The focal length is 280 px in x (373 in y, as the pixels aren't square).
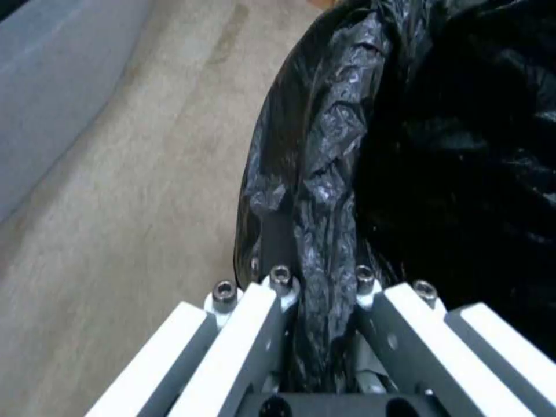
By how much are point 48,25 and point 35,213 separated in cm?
20.9

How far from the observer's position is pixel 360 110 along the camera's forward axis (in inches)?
4.34

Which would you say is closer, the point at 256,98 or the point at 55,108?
the point at 55,108

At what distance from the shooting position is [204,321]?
3.12 inches

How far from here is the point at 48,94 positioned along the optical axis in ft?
1.344

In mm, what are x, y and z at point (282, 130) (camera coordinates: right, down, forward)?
(2, -28, 138)

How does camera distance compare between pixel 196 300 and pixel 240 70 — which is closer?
pixel 196 300

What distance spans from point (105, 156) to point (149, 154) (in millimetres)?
73

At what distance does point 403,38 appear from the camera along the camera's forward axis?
0.135m

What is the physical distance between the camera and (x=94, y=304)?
410mm

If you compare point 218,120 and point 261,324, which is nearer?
point 261,324

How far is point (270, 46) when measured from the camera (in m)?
0.835

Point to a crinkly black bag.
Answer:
[406,145]

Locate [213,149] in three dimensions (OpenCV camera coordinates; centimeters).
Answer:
(-13.9, -9.5, 60.2)

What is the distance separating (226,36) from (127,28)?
273mm

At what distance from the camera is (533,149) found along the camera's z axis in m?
0.184

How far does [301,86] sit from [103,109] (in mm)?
568

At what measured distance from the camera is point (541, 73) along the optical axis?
16.8 cm
